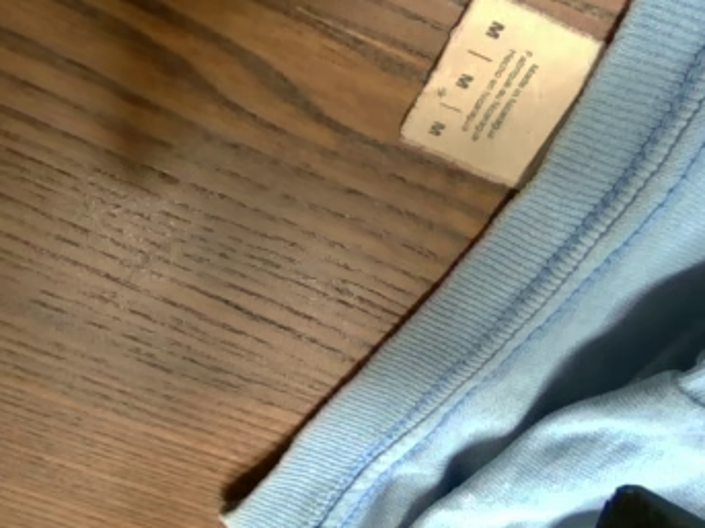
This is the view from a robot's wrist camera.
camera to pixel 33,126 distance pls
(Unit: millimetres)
111 millimetres.

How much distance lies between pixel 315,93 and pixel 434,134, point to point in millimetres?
21 millimetres.

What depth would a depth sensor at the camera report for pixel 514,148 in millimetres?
117 millimetres.

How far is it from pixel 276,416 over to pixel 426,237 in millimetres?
56 millimetres.

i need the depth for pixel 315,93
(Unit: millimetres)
111 millimetres.

